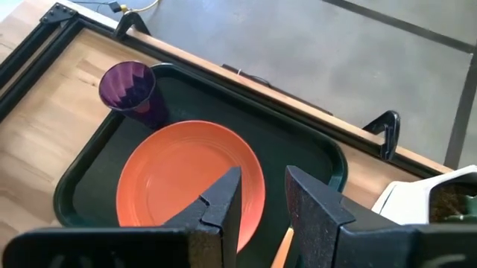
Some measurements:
Prompt: Sliding the cup straight sideways out of the frame, which way is the longer trip, left or right?
A. right B. left
Response: A. right

Prompt: Compared with the left side of the image, does the right side show less or more of the cup?
A. more B. less
Response: B. less

